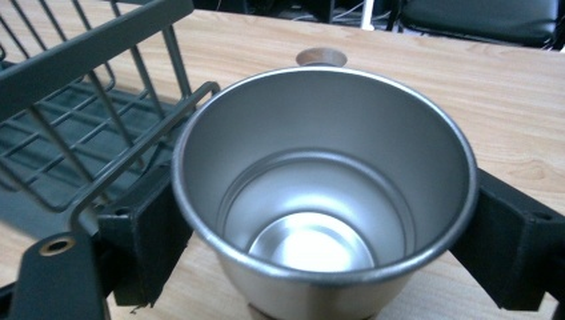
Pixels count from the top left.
**Question:** What's the z-distance of the surface at (445,82) from the camera? [inches]
**Answer:** Its depth is about 9.7 in.

**Question:** What distance separates the surface at (480,104) from the camera? [inches]
**Answer:** I'd estimate 8.7 in.

**Question:** Where along the depth axis is the surface at (315,58), counting from the camera? [inches]
**Answer:** 12.0 in from the camera.

**Question:** Tell me the distance from the camera to the surface at (493,202). [inches]
**Answer:** Depth: 2.6 in.

**Question:** Where along the depth axis is the surface at (491,40), counting from the camera? [inches]
**Answer:** Approximately 28.5 in.

